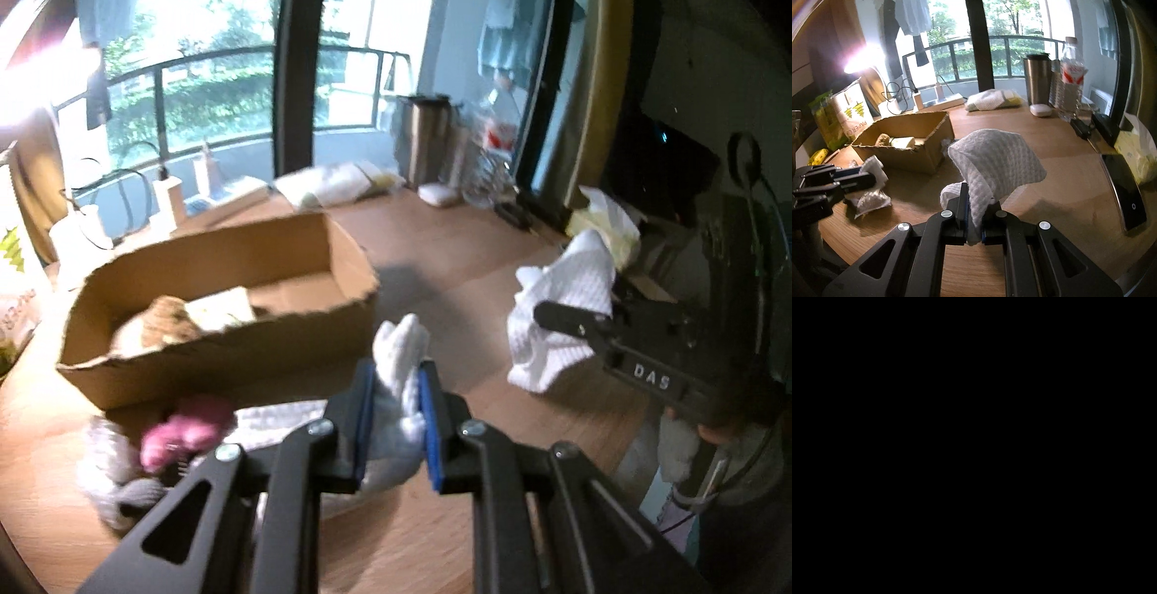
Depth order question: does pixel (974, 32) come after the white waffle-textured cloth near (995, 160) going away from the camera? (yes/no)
yes
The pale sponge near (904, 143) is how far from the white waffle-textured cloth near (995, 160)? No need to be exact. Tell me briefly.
It's about 11 inches.
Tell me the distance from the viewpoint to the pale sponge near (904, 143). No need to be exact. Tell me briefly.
It's 12 inches away.
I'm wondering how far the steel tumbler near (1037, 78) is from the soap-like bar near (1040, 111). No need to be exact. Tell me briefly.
Somewhere around 4 inches.
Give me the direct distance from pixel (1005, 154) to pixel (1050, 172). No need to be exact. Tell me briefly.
The distance is about 7 inches.
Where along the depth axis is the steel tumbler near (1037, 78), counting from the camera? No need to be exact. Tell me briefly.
Around 13 inches.
